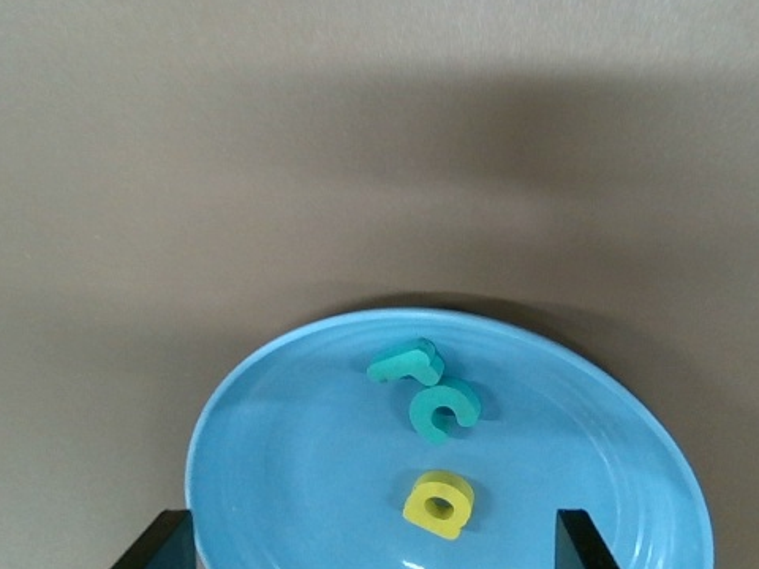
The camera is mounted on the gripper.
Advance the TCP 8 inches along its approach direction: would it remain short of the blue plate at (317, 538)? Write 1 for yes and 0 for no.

0

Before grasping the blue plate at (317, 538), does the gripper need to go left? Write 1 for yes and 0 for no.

1

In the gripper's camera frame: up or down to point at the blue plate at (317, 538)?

down

